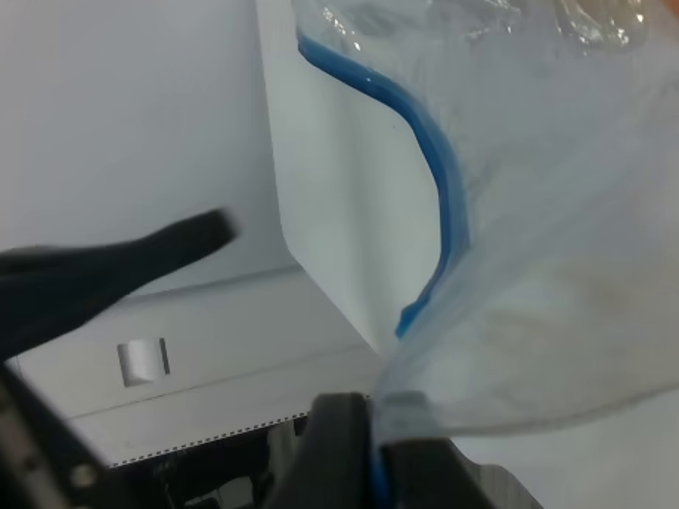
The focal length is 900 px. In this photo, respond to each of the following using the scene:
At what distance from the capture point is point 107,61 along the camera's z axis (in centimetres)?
72.2

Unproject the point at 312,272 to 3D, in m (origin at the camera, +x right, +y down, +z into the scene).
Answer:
(-0.022, 0.015, 0.739)

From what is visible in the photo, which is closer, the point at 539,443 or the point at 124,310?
the point at 539,443

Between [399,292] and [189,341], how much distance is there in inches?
29.85

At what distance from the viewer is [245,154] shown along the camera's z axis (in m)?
0.79

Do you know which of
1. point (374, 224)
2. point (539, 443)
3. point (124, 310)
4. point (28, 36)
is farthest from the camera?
point (124, 310)

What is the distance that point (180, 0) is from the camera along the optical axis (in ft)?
2.36

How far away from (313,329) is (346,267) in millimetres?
668

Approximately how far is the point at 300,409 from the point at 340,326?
148 millimetres

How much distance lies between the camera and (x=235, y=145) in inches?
30.95

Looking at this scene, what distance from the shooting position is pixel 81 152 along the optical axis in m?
0.75

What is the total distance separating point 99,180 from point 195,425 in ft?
2.10

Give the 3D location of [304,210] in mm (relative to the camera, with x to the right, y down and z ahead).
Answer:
(-28, -35, 717)

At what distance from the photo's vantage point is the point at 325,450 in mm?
99

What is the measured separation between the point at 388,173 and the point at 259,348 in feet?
2.64

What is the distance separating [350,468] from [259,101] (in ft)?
2.30

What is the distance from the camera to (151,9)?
715mm

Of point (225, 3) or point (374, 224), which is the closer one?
point (374, 224)

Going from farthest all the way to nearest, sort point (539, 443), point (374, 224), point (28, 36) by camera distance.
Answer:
1. point (28, 36)
2. point (374, 224)
3. point (539, 443)

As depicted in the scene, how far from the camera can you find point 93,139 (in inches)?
29.36

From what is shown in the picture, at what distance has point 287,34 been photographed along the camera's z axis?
0.66 m

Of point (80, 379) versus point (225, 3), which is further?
point (80, 379)

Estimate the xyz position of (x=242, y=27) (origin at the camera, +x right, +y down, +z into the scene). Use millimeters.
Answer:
(-80, -189, 742)
